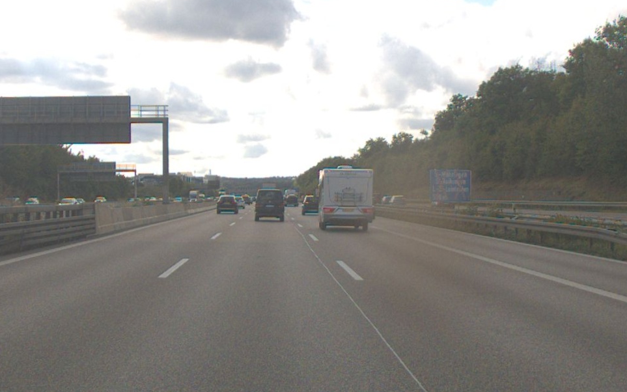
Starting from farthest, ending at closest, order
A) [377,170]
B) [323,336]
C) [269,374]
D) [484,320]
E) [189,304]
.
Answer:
[377,170]
[189,304]
[484,320]
[323,336]
[269,374]

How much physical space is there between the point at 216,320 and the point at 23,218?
735 inches

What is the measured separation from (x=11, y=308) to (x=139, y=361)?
4.96 metres

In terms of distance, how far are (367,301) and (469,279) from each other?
452 centimetres

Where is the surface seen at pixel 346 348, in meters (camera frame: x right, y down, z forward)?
(0.33, 1.46, 10.65)

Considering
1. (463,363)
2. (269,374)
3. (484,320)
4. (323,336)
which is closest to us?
(269,374)

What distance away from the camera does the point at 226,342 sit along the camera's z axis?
11002mm

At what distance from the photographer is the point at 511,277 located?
20610 millimetres

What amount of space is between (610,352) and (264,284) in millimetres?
8636

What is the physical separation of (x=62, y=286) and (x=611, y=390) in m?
11.3

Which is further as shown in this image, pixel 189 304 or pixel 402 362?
pixel 189 304

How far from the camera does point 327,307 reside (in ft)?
48.4

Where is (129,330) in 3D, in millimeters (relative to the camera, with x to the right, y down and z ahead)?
(-2080, 1457, 11892)

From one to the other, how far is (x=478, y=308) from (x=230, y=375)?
652 centimetres

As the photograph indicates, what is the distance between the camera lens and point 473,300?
16.0m

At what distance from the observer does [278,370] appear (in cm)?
926

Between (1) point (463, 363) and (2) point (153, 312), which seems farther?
(2) point (153, 312)

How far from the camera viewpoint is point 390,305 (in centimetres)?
1505

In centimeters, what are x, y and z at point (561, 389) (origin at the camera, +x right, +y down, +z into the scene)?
(201, 150, 859)

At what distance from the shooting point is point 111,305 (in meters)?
14.6

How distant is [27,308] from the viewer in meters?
14.1

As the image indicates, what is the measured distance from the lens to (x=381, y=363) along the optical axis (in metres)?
9.86

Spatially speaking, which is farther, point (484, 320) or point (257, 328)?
point (484, 320)
